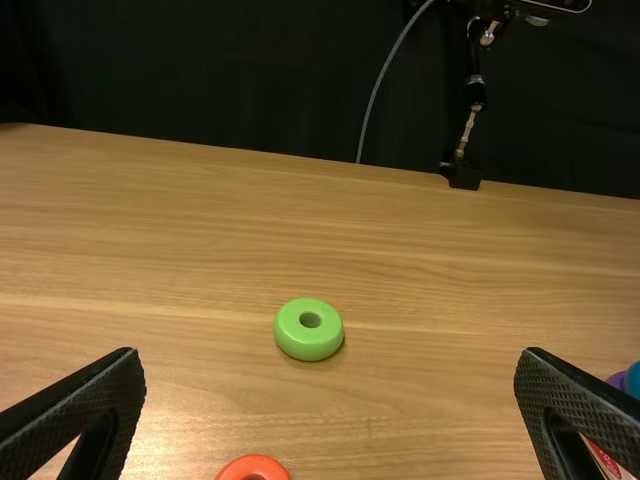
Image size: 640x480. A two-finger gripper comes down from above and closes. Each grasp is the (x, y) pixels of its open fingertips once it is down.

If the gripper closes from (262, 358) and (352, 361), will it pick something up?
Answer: No

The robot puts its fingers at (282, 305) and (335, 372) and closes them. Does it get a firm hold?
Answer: Yes

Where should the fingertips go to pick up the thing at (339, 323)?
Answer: [[259, 326], [355, 343]]

